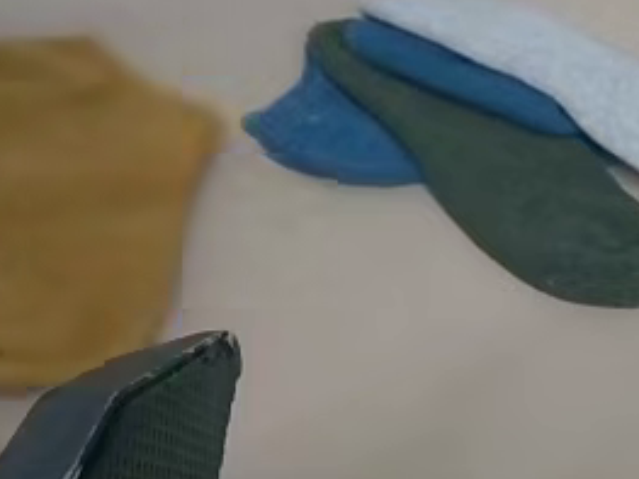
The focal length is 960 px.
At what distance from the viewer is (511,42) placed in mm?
395

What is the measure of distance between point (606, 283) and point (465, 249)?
53mm

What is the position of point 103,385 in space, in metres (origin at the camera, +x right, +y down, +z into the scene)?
(-0.017, 0.012, 0.082)

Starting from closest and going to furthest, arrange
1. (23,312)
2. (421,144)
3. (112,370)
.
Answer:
(112,370), (23,312), (421,144)

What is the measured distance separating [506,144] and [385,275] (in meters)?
0.088

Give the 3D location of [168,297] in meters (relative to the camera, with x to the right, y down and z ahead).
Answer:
(-0.043, 0.017, 0.292)

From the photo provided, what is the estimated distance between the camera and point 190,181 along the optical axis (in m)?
0.333

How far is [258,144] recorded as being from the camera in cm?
36.0

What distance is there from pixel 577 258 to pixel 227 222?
0.408ft

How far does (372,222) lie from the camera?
34.1cm

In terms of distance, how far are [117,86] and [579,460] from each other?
211 mm

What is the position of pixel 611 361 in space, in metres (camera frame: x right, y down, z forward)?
(0.098, 0.041, 0.310)

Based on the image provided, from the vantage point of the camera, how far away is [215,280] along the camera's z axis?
303 mm

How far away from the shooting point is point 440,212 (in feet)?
1.155

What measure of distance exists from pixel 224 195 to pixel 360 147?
58 mm

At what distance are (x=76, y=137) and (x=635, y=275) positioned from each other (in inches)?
7.91

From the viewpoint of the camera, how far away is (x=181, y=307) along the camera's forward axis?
11.51 inches

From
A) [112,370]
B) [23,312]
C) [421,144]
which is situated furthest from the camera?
[421,144]

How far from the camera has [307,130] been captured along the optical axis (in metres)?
0.365

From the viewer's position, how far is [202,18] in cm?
41.6

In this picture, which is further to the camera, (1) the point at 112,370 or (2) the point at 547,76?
(2) the point at 547,76

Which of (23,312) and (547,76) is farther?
(547,76)
